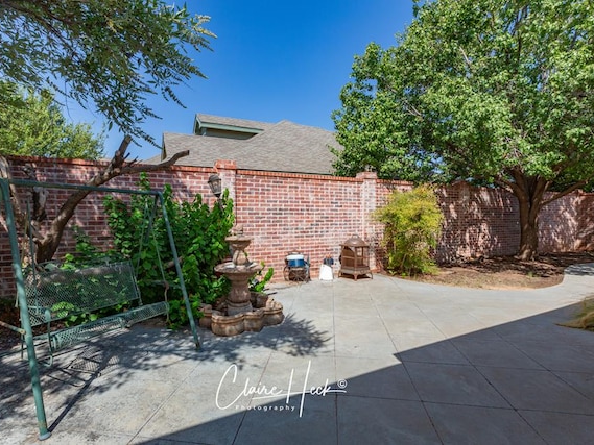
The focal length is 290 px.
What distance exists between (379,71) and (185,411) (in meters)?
9.59

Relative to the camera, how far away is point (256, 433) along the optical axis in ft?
6.81

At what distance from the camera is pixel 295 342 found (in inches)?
143

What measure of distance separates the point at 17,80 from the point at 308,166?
9200 millimetres

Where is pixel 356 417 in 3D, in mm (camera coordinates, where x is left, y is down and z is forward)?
(-453, 1508, 2258)

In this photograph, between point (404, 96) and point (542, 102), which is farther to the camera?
point (404, 96)

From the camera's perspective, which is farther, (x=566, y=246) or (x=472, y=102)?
(x=566, y=246)

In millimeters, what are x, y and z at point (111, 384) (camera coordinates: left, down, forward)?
(1748, 1518, 2640)

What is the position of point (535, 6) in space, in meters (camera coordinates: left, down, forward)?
(-5.35, -4.88, 6.78)

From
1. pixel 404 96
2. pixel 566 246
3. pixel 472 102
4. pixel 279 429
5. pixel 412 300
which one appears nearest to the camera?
pixel 279 429

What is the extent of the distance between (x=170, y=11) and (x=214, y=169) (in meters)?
2.85

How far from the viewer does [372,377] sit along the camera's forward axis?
2.84 metres

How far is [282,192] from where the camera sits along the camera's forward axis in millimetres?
6955

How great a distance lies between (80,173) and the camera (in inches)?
187

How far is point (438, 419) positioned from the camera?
2278 millimetres

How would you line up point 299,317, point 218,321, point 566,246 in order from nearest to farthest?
1. point 218,321
2. point 299,317
3. point 566,246

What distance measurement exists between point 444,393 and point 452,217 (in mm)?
8102

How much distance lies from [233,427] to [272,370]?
85 cm

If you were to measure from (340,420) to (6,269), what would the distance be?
204 inches

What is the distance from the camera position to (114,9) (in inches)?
138

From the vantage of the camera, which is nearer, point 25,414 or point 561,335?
point 25,414

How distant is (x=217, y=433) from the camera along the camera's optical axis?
6.74ft

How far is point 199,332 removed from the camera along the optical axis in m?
3.90
